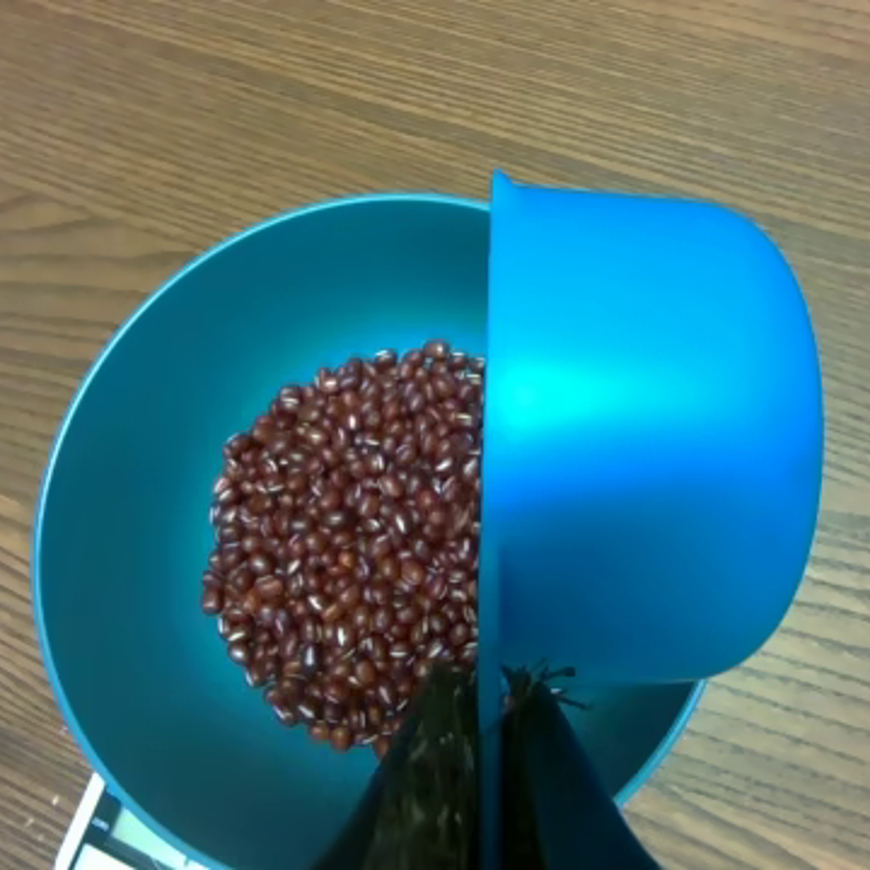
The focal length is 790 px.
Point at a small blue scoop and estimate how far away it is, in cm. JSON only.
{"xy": [653, 407], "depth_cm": 9.7}
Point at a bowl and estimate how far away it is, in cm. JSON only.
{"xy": [349, 279], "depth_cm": 22.8}
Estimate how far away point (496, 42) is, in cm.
34.3
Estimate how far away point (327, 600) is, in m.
0.225
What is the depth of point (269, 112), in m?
0.340
